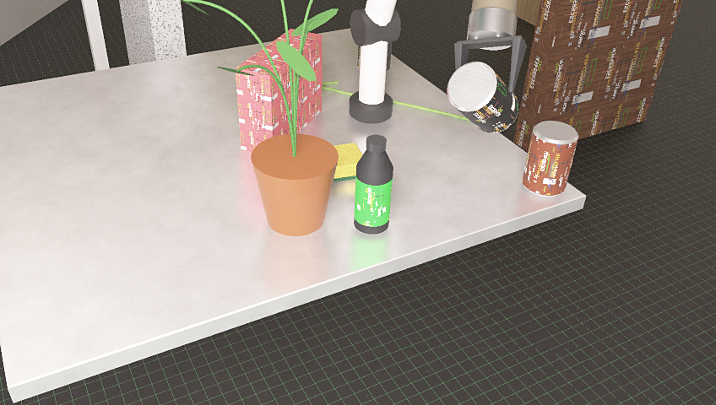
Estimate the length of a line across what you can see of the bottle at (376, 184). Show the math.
Actual span ≈ 5.3 cm
Edges: (356, 183), (391, 185)
Apparent span = √((391 − 356)² + (185 − 183)²) = 35 px
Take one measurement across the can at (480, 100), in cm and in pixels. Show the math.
Actual span ≈ 6.9 cm
Edges: (465, 116), (501, 80)
Apparent span = √((501 − 465)² + (116 − 80)²) = 51 px
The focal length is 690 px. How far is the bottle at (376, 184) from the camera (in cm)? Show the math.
Depth = focal length × actual span / apparent span = 690 × 5.3 / 35 = 104.5 cm
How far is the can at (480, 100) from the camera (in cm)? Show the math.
Depth = focal length × actual span / apparent span = 690 × 6.9 / 51 = 93.4 cm
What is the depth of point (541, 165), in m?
1.140
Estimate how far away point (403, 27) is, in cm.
430.9
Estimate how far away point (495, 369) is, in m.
2.080
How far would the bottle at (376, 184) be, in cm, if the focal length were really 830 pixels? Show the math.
Depth = focal length × actual span / apparent span = 830 × 5.3 / 35 = 125.7 cm
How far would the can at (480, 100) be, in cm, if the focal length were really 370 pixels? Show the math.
Depth = focal length × actual span / apparent span = 370 × 6.9 / 51 = 50.1 cm
